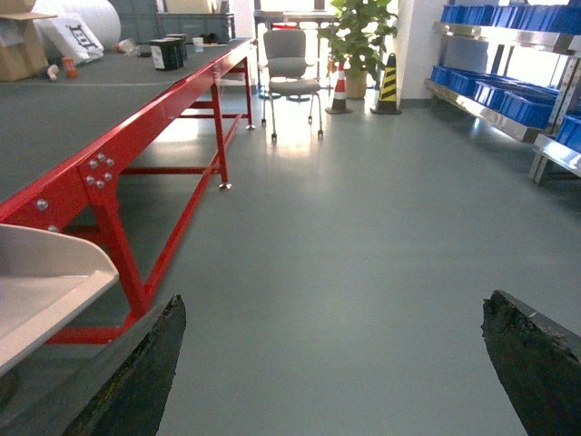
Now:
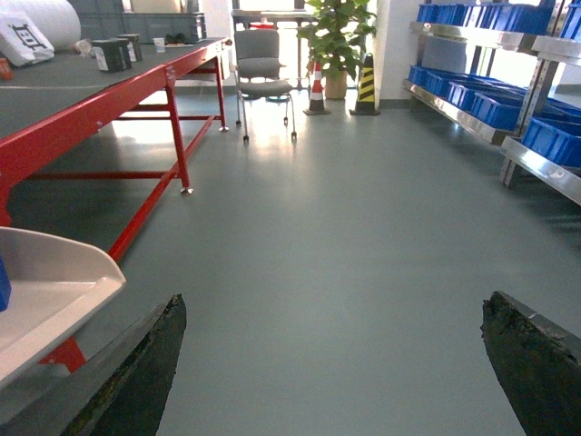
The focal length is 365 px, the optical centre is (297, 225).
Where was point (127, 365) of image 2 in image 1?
on the gripper
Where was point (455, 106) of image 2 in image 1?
[482, 105]
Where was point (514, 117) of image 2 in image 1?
[545, 115]
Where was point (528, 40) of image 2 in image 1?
[565, 40]
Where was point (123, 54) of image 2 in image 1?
[177, 52]
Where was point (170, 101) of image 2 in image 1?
[214, 99]
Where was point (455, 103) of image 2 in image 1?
[482, 102]
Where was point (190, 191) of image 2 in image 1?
[228, 186]
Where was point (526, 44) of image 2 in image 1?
[563, 44]
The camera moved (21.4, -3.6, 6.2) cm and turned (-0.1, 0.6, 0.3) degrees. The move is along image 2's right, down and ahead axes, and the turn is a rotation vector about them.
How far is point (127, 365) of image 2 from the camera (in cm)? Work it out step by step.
In image 1: it moves with the camera, so can't triangulate
Depth by eye ≈ 7.3 cm
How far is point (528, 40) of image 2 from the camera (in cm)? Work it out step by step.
In image 1: (565, 40)
Lens distortion: small
Corrected for the turn = (565, 40) rotated by (0.1, -0.6, -0.3) degrees = (558, 39)
Shift in x = 558 - 528 = 30 px
Pixels from centre = 558 - 297 = 261 px
Depth = (focal length * move right - pixels from centre * move ahead) / shift = (365 * 21.4 - 261 * 6.2) / 30 = (7811 - 1618.2) / 30 = 6192.8 / 30 = 206.4 cm
